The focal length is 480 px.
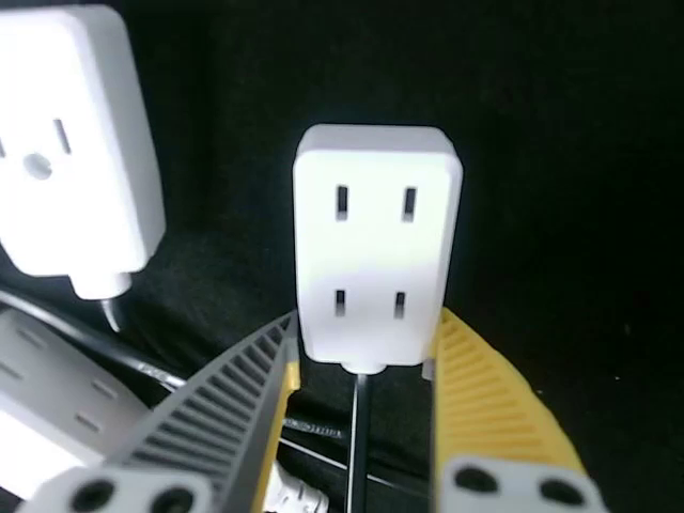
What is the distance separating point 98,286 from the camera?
0.119 metres

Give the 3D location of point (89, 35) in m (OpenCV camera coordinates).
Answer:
(-0.046, -0.041, 0.092)

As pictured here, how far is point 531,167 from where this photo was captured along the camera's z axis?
0.117 m

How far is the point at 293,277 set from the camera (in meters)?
0.134

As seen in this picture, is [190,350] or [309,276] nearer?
[309,276]

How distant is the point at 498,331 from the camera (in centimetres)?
13.6

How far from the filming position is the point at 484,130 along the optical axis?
0.373 ft

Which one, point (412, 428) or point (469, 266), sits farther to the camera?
point (412, 428)

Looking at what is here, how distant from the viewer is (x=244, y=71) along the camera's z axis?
0.112 m

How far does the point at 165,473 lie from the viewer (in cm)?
7.3

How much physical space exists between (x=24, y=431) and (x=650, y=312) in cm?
16.7

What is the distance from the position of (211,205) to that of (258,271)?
2.2 cm

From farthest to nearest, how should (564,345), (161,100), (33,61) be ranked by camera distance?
(564,345)
(161,100)
(33,61)

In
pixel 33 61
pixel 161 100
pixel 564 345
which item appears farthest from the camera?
pixel 564 345

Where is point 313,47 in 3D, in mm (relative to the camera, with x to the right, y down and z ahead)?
(-4, -45, 108)

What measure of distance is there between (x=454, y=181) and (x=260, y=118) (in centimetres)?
5.0

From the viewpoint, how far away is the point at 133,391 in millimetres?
153

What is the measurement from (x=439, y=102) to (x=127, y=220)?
2.96 inches

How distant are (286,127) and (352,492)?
102 mm

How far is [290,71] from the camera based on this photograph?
4.37 inches

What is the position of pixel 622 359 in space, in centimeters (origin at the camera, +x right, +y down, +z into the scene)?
(8.2, 3.1, 13.8)

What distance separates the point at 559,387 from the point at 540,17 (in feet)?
0.329

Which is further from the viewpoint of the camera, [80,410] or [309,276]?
[80,410]
